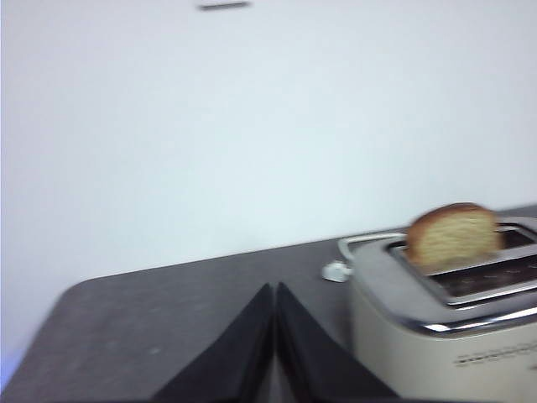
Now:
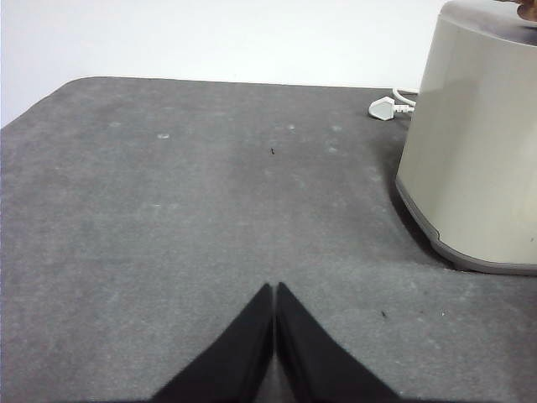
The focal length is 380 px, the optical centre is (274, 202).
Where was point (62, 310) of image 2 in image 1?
out of view
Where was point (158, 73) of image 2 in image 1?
[139, 267]
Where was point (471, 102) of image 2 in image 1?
[382, 351]
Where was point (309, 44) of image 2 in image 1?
[264, 218]
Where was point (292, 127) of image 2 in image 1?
hidden
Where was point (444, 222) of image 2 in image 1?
out of view
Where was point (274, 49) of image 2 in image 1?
[236, 228]
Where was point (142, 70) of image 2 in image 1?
[125, 267]
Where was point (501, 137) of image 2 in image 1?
[407, 381]
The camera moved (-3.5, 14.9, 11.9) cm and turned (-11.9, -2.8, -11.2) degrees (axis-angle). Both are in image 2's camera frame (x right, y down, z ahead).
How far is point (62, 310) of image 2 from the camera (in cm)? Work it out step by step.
Same point in image 1: out of view, so can't triangulate
Depth ≈ 25.8 cm
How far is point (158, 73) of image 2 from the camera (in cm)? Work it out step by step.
Same point in image 1: (139, 267)
Lens distortion: small
Without the rotation = (139, 267) rotated by (11.9, 2.8, 11.2) degrees = (158, 163)
Parallax in y = 163 - 73 = 90 px
Pixels from centre = 163 - 202 = -39 px
Depth = (focal length * move down - pixels from centre * move ahead) / parallax = (380 * 14.9 - (-39) * 11.9) / 90 = (5662 - (-464.1)) / 90 = 6126.1 / 90 = 68.1 cm
